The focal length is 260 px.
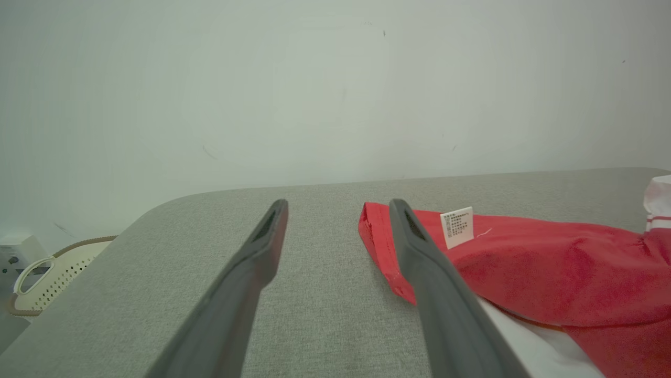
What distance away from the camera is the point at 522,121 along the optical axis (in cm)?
55.5

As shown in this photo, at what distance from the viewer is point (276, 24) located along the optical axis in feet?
1.51

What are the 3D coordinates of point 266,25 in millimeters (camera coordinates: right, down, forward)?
(-121, -284, 460)

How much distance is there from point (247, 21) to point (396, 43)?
0.909 feet

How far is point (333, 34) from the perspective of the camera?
472 mm

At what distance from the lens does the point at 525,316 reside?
6.84 inches

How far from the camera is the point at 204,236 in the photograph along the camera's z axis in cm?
31.1

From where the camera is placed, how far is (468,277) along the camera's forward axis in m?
0.18

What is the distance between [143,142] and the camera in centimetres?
53.2

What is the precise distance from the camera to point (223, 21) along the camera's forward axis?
453mm

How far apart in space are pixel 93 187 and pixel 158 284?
0.50 m

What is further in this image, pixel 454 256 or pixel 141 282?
pixel 141 282

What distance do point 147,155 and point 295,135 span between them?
323mm

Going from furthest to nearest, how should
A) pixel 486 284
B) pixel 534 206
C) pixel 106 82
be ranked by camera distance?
pixel 106 82, pixel 534 206, pixel 486 284

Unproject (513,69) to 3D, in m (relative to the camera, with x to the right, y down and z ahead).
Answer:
(0.371, -0.231, 0.510)

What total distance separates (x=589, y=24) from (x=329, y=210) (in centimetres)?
65.1

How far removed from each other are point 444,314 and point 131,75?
636 millimetres

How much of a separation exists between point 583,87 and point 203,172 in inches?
33.74

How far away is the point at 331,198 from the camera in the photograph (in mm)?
377

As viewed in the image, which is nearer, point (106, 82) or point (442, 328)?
point (442, 328)

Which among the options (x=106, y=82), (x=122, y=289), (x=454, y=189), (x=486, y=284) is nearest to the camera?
(x=486, y=284)

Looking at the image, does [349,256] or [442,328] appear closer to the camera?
[442,328]

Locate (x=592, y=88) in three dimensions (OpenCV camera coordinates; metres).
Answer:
(0.572, -0.206, 0.530)
